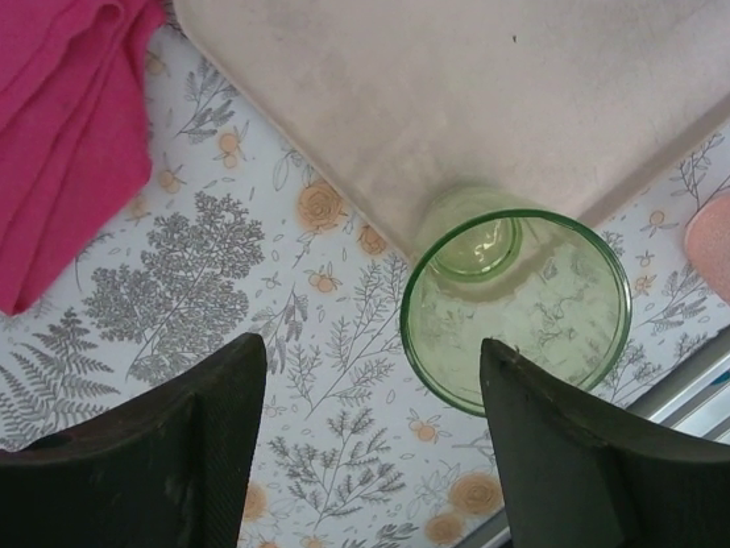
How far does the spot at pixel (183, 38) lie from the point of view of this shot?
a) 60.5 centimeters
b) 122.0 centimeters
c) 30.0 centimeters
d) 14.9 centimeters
c) 30.0 centimeters
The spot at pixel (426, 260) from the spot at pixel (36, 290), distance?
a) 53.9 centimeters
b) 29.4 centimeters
b) 29.4 centimeters
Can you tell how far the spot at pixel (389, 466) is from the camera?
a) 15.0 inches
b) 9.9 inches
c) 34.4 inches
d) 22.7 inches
a) 15.0 inches
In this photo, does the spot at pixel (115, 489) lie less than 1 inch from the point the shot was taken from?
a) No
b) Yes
a) No
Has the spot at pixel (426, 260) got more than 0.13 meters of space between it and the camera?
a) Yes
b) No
a) Yes
